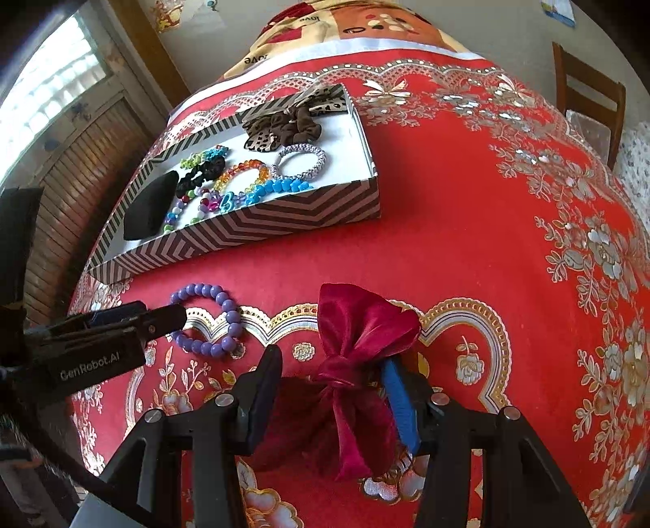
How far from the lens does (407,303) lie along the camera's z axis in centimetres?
13.5

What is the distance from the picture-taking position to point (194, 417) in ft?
0.23

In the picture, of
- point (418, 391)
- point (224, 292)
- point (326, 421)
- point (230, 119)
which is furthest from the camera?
point (230, 119)

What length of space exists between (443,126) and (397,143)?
6.8 cm

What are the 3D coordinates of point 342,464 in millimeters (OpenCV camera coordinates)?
(6, 71, 83)

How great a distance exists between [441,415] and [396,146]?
0.23 m

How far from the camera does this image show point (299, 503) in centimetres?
9.6

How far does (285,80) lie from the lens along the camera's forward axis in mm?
312

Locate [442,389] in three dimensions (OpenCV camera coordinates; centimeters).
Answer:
(5.8, 5.1, 11.0)

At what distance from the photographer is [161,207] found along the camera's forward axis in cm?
23.6

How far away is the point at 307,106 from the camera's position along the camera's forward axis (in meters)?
0.25

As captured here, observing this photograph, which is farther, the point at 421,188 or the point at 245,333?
the point at 421,188

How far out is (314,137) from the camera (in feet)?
0.72

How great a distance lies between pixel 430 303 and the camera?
0.13 metres

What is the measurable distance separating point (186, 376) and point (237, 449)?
0.11m

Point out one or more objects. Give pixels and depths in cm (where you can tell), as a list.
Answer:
- tray (260, 228): 16.6 cm
- shuttered window (53, 102)
- dark red velvet bow (358, 366): 10.9 cm
- wooden chair (589, 94)

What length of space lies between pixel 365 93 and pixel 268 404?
392mm

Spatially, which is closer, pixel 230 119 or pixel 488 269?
pixel 488 269
